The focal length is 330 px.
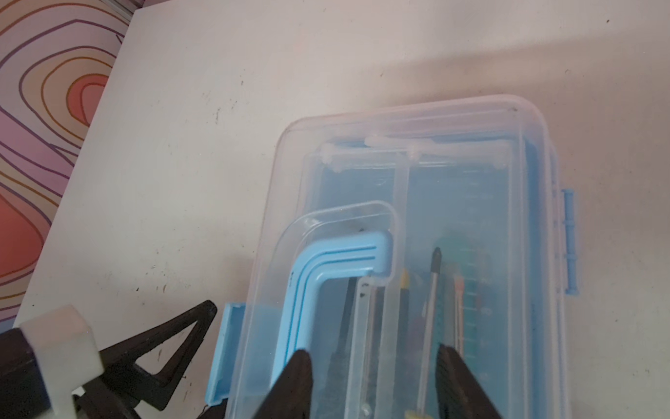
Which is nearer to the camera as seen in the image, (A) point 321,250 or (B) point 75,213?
(A) point 321,250

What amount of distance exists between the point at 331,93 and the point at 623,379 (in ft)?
1.04

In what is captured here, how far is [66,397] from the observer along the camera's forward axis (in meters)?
0.17

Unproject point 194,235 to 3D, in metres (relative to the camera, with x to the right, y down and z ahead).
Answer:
(-0.159, 0.026, 0.400)

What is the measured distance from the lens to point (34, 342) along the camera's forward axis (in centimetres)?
16.2

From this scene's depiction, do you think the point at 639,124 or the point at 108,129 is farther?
the point at 108,129

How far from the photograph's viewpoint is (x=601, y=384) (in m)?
0.19

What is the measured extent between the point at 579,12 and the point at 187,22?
535 mm

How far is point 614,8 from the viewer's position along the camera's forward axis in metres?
0.22

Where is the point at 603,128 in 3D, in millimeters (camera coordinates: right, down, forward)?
(193, -54, 213)

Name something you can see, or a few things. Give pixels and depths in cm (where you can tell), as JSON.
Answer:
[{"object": "screwdriver", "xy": [429, 333]}, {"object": "blue handle", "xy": [324, 273], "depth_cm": 16.1}]

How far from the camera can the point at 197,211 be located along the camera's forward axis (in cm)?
40.7

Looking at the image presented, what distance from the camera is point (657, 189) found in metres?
0.19

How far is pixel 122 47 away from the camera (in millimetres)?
609

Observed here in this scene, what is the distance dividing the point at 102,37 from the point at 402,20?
1.997 feet

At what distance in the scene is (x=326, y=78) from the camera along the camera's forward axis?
353 millimetres

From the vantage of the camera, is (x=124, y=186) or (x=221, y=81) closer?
(x=221, y=81)

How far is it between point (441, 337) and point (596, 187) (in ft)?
0.48
